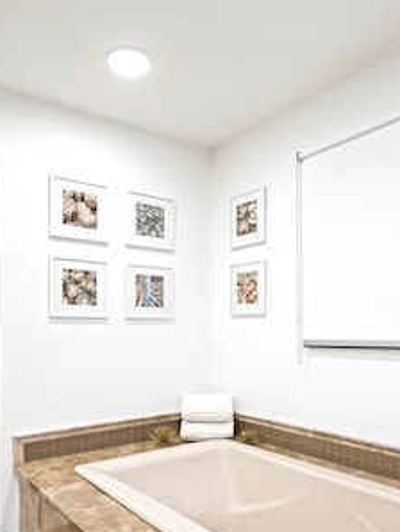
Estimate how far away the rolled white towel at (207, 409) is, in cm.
269.3
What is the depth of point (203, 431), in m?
2.654
